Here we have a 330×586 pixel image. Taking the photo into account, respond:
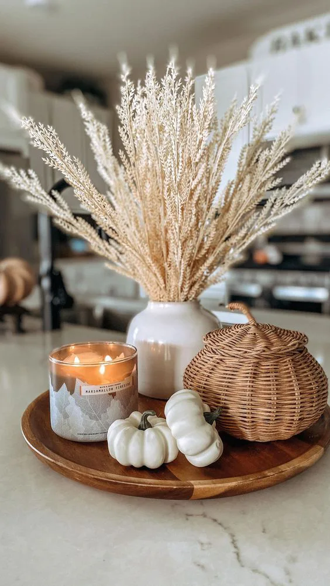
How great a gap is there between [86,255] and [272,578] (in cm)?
378

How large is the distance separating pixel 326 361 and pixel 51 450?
66 cm

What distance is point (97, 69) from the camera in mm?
3617

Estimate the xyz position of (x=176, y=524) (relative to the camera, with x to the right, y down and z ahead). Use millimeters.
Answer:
(10, 207, 407)

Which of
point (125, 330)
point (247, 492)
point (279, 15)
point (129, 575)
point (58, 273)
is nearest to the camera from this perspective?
point (129, 575)

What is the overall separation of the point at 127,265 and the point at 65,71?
11.5ft

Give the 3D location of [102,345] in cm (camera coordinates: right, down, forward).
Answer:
(-9, 7, 62)

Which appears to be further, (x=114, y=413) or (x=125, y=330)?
(x=125, y=330)

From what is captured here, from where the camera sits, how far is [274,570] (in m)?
0.35

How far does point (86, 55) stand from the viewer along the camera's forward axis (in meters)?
3.33

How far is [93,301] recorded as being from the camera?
230 cm

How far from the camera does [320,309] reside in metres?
3.36

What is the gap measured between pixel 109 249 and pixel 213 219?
0.52 feet

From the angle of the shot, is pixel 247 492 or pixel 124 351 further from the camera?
pixel 124 351

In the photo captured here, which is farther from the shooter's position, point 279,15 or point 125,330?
point 279,15

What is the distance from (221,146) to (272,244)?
10.6ft

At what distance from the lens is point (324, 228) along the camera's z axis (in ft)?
11.6

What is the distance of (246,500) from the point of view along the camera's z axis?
1.45 feet

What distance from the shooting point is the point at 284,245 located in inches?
145

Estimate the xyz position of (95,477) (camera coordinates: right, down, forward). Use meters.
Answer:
(-0.07, 0.18, 0.43)

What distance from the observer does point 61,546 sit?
378mm

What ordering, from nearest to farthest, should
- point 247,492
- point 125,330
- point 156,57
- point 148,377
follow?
point 247,492 < point 148,377 < point 125,330 < point 156,57

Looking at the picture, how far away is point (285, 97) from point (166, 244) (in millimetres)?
1415
